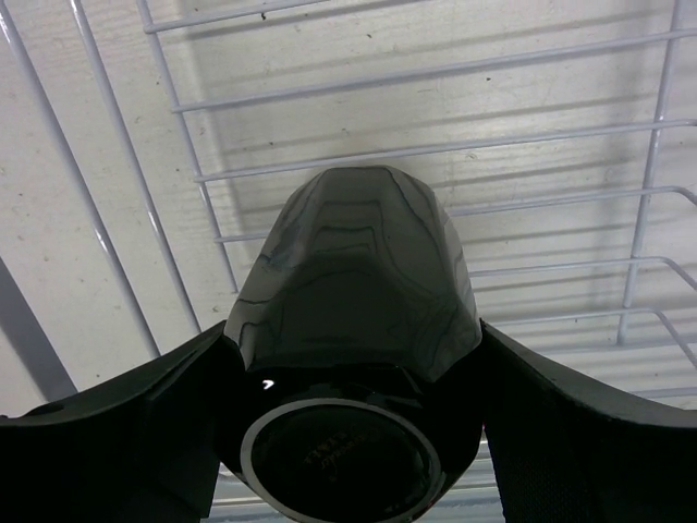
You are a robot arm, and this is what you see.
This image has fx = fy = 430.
Depth estimate for the surface at (383, 439), please.
a. 4 inches b. 2 inches
Answer:
a.
Are the camera and the surface at (581, 76) separated by more than 3 inches?
a. No b. Yes
Answer:
b.
Depth to the surface at (94, 76), please.
a. 7 inches b. 14 inches c. 2 inches d. 4 inches
Answer:
a.
